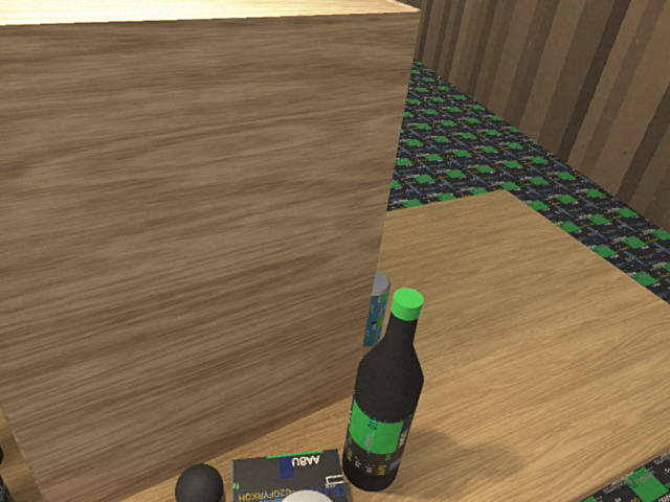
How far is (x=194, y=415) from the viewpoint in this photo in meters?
0.601

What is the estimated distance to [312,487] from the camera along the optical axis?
575 millimetres

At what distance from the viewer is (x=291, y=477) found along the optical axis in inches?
22.95

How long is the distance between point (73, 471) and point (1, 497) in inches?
3.20

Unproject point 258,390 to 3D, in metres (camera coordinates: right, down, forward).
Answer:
(-0.097, 0.177, 0.640)

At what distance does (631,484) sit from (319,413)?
1096 mm

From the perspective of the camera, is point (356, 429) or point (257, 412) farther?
point (257, 412)

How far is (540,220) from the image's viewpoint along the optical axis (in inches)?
49.60

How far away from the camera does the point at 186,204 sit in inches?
17.27

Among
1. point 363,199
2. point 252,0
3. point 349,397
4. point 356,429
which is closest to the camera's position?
point 252,0

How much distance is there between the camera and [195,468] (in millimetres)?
602

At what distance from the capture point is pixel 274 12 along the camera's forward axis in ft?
1.315

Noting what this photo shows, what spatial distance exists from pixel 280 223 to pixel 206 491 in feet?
1.080

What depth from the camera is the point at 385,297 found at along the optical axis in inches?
31.66

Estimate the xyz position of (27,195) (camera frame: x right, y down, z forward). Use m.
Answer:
(-0.222, -0.040, 0.365)

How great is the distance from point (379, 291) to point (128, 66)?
1.717ft

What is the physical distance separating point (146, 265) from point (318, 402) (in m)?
0.379

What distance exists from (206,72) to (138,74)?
0.050 meters

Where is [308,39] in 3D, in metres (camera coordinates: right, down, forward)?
(-0.022, -0.174, 0.414)

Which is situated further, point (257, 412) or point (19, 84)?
point (257, 412)

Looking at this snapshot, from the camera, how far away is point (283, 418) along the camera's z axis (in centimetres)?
70.7

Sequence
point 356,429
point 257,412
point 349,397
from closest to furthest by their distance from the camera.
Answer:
1. point 356,429
2. point 257,412
3. point 349,397

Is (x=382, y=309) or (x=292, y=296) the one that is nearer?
(x=292, y=296)
